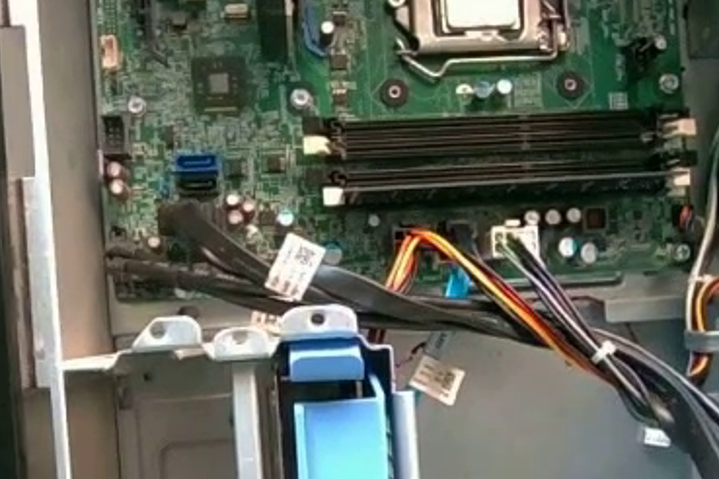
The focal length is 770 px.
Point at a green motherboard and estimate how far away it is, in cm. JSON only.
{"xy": [193, 84], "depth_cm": 31.0}
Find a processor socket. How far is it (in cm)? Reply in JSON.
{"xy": [470, 2], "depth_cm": 31.5}
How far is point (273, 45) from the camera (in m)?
0.275
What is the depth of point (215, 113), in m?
0.311
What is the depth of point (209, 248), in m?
0.260
